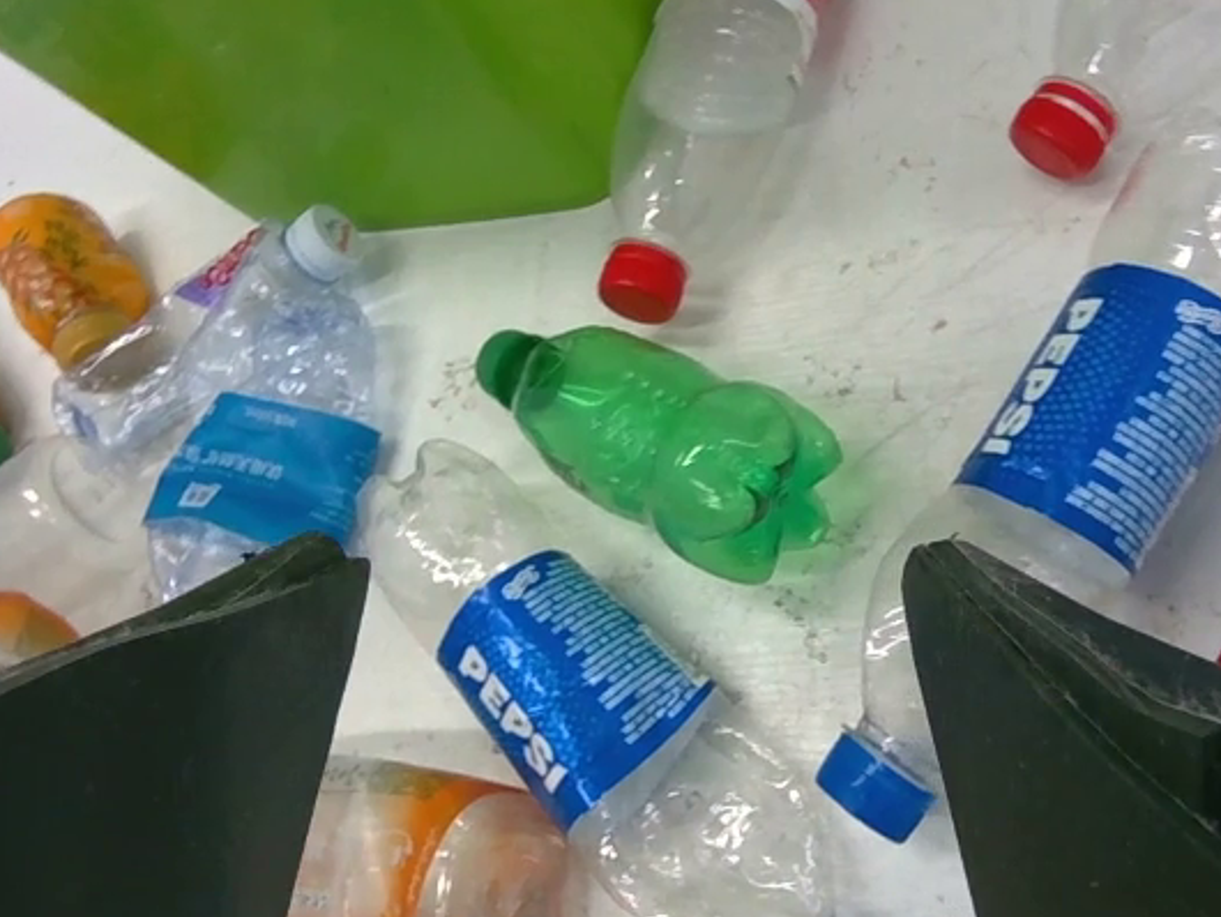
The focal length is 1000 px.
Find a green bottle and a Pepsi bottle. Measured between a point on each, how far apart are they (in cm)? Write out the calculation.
Green bottle: pixel (671, 443), depth ≈ 31.2 cm
Pepsi bottle: pixel (590, 685), depth ≈ 30.8 cm
Offset across the image ≈ 7.8 cm
Depth offset = 31.2 - 30.8 = 0.4 cm
Straight-line distance = √(offset across the image² + depth offset²) = √(7.8² + 0.4²) = 7.8 cm
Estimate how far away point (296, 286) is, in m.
0.453
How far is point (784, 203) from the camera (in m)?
0.405
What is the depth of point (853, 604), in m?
0.332
